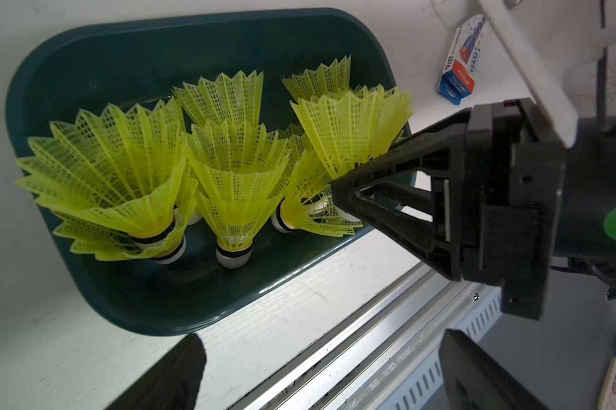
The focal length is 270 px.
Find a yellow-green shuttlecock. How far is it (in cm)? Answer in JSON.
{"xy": [353, 126], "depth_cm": 15.7}
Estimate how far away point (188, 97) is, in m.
0.180
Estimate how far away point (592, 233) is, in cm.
9.4
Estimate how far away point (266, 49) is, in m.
0.210
